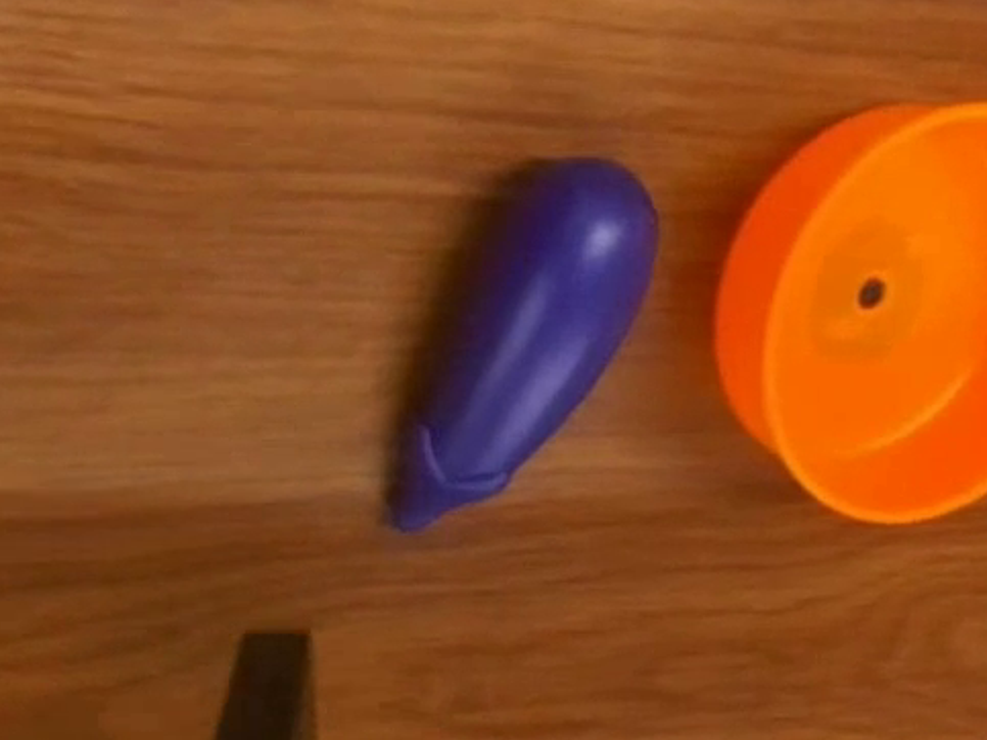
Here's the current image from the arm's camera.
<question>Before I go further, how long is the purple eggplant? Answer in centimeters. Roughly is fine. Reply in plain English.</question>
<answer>The maximum extent of the purple eggplant is roughly 7 centimeters.</answer>
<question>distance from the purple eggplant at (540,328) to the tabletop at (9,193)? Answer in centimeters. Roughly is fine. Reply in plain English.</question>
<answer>The tabletop lies at a distance from the purple eggplant of about 10 centimeters.</answer>
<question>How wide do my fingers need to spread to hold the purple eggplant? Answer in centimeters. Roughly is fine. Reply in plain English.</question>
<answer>Edge to edge, the purple eggplant spans 3 centimeters.</answer>
